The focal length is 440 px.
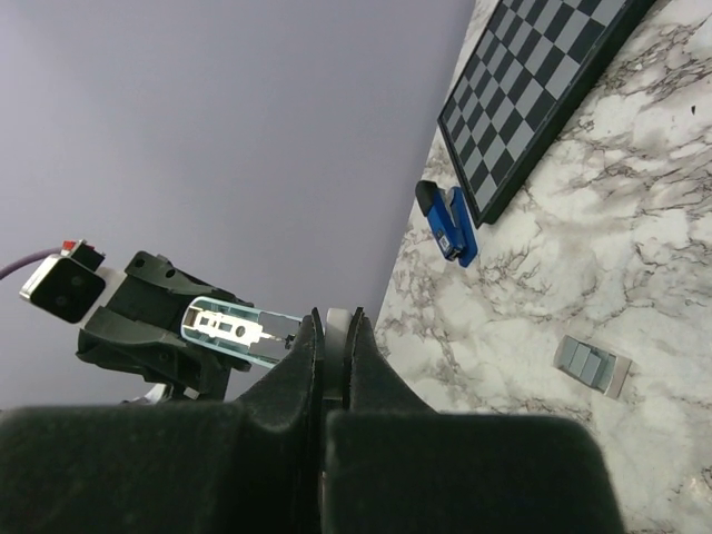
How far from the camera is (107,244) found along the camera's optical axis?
750 millimetres

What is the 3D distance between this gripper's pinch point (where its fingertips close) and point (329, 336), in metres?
0.026

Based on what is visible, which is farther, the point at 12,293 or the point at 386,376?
the point at 12,293

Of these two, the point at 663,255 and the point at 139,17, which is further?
the point at 139,17

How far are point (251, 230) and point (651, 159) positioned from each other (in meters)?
0.628

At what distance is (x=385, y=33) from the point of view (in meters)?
0.799

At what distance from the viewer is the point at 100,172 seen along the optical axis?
731 mm

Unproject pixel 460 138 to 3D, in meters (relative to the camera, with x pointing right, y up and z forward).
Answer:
(0.148, 0.191, 0.637)

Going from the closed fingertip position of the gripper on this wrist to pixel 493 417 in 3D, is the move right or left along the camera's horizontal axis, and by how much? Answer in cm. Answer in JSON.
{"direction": "right", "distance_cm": 1.7}

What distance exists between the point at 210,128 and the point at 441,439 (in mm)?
815

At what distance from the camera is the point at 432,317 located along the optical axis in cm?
61.7

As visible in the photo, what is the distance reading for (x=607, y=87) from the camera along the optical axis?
396 millimetres

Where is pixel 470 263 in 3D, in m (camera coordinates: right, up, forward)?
(0.141, 0.008, 0.556)

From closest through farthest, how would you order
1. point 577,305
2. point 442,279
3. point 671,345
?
point 671,345, point 577,305, point 442,279

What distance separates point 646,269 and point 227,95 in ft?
2.278

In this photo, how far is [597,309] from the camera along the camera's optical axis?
1.118 feet

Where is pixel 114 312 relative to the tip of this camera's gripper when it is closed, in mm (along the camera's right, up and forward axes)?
(-173, -12, 169)

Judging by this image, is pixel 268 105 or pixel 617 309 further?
pixel 268 105

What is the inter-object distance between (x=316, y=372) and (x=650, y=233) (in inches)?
12.36

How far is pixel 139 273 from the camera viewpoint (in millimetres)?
329

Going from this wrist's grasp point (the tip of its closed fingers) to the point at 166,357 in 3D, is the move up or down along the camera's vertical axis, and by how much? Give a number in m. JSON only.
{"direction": "down", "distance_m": 0.046}

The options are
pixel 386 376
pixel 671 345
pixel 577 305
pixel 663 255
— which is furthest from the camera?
pixel 577 305

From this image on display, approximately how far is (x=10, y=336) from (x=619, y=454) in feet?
2.862

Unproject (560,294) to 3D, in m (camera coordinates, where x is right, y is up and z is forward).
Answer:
(0.179, -0.022, 0.386)

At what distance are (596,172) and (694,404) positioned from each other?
20.9 cm

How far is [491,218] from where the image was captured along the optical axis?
0.513 metres

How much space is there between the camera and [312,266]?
0.830 meters
